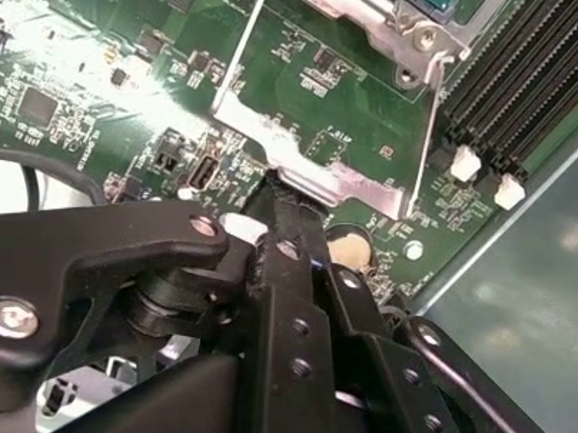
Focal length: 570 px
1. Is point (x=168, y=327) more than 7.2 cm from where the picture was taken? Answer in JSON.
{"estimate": true}
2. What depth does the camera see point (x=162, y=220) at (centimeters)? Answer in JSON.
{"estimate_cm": 10.8}
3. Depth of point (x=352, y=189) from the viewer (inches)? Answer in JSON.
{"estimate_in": 8.2}
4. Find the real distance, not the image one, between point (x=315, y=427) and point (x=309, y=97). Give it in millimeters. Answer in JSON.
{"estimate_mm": 139}
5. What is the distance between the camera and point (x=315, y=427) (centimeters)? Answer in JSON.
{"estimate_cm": 7.2}
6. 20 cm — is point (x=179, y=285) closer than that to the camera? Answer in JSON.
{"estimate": true}
